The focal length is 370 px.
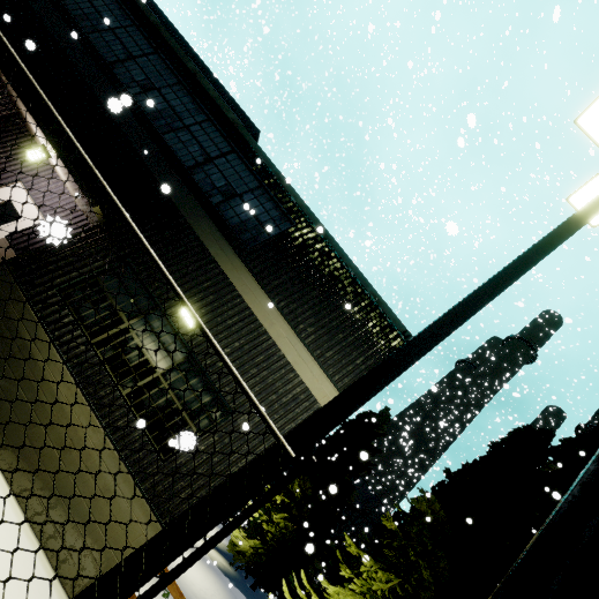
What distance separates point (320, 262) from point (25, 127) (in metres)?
9.56

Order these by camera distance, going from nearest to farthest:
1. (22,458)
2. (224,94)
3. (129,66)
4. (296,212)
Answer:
(22,458) → (296,212) → (129,66) → (224,94)

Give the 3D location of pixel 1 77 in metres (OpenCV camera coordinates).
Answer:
(-7.12, -5.26, 9.42)

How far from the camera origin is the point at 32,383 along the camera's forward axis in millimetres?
6531

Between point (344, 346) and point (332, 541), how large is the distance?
18.6 meters

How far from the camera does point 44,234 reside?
246 cm

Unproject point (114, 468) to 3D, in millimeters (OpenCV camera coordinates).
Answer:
(-3164, 2898, 6205)

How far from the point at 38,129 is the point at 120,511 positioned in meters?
8.15

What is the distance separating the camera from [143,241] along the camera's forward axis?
95.4 inches

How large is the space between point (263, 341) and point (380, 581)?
19.6 feet

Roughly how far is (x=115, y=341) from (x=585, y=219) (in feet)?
25.4

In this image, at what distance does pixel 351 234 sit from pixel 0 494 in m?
10.3

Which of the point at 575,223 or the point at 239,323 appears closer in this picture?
the point at 575,223

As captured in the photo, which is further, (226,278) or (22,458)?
(226,278)

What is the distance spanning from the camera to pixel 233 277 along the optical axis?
8.25m

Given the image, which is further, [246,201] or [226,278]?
[246,201]

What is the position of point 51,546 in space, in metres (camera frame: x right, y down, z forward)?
(-3.87, 3.85, 5.58)

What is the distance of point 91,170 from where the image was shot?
259 cm

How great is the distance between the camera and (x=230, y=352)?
7498 millimetres

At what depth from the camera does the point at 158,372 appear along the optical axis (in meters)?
7.18

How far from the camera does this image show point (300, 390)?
24.4ft

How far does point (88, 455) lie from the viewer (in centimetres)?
621

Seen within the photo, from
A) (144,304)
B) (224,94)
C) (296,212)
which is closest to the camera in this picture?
(144,304)
